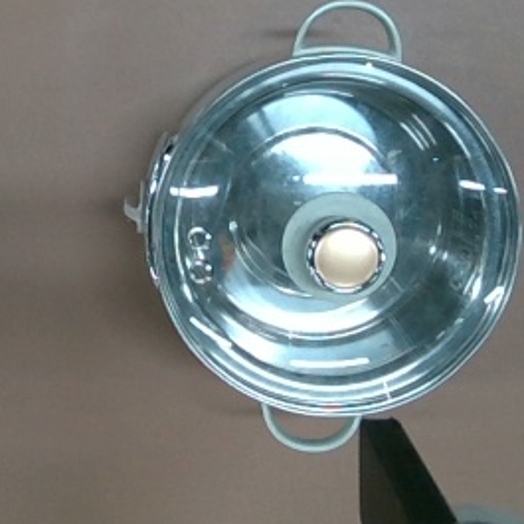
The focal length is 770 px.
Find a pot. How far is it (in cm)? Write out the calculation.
Position in the image: (327, 210)
Edges: (212, 91), (453, 372)
Size in the image = √((453 − 212)² + (372 − 91)²) = 370 px
Physical size ≈ 24.5 cm
Depth = focal length × physical size / size in the image = 770 × 24.5 / 370 = 51.0 cm
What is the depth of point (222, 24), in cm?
62.4
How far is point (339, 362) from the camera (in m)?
0.538
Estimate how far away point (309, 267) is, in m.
0.461
